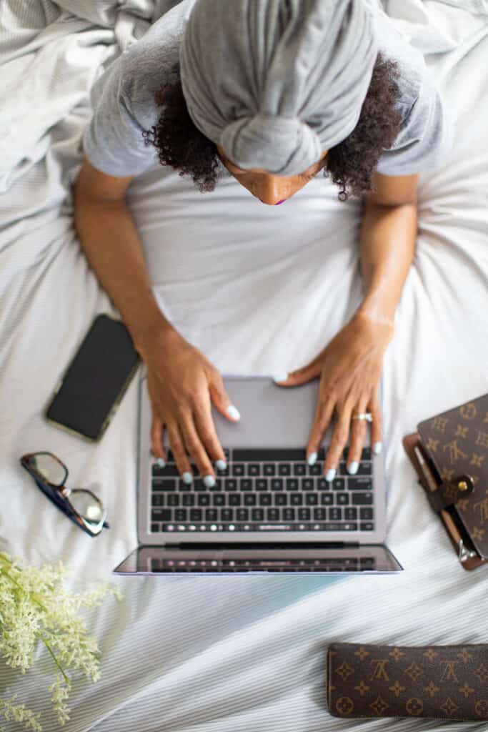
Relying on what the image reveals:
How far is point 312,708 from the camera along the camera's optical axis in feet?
3.27

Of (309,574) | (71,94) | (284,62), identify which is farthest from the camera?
(71,94)

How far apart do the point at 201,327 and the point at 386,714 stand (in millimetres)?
686

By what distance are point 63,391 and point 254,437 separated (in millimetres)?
333

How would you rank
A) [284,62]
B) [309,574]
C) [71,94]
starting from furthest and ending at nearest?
[71,94], [309,574], [284,62]

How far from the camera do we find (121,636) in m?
1.02

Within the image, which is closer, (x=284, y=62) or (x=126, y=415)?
(x=284, y=62)

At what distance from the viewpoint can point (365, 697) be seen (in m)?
0.98

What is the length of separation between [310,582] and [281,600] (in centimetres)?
5

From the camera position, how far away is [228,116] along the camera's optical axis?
605 mm

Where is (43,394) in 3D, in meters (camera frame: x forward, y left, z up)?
(1.09, 0.34, -0.05)

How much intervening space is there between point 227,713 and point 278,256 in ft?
2.48

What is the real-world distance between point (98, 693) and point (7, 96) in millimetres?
994

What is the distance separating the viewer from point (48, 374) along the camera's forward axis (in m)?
1.10

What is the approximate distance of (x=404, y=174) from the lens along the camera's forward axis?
1.04 meters

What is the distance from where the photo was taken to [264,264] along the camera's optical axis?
1.17 metres

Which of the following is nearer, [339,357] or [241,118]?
[241,118]

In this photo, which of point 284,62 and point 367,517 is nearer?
point 284,62

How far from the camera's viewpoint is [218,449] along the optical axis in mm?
1014

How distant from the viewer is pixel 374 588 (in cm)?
102

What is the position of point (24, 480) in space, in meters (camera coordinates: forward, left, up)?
(1.07, 0.36, -0.19)

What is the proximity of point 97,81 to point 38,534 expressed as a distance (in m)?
0.76

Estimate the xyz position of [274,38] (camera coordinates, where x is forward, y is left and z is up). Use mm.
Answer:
(559, -26, 282)
